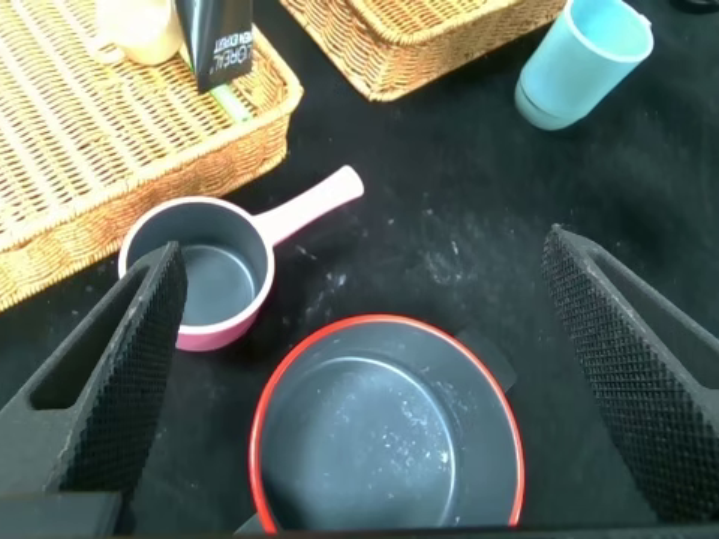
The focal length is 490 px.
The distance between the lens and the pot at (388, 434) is 0.317 meters.
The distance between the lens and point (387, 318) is 0.279 meters.
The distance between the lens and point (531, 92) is 0.453 meters.
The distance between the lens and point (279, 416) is 0.301 meters.
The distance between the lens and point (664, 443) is 0.088 meters.
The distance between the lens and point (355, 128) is 0.419 meters.
